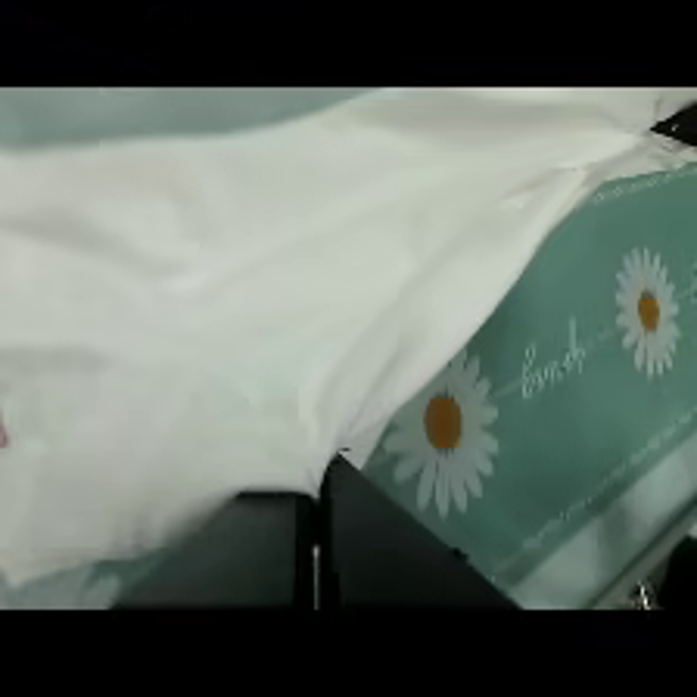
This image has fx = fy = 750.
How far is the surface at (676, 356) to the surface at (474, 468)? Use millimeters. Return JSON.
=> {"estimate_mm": 314}
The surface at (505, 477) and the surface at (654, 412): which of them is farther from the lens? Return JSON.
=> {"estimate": "surface at (654, 412)"}
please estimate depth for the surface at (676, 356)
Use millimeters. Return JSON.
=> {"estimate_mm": 712}
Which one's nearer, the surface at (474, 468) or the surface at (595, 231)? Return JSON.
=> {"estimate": "surface at (474, 468)"}
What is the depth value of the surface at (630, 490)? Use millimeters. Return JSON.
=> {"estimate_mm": 636}
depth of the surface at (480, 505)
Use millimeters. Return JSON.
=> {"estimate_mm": 516}
